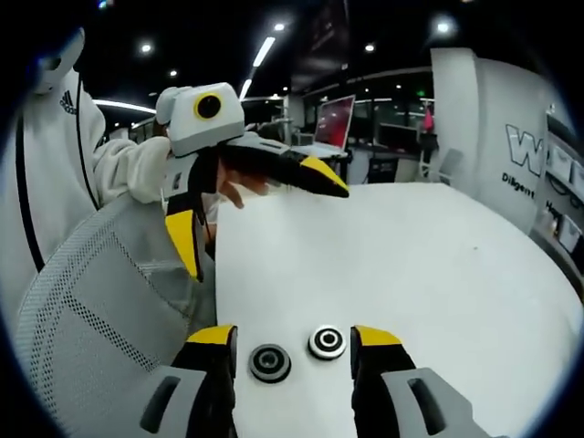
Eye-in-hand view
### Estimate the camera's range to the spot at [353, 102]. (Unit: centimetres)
55.6

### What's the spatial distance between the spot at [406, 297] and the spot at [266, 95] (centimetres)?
456.4

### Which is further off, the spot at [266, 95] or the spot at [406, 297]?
spot at [266, 95]

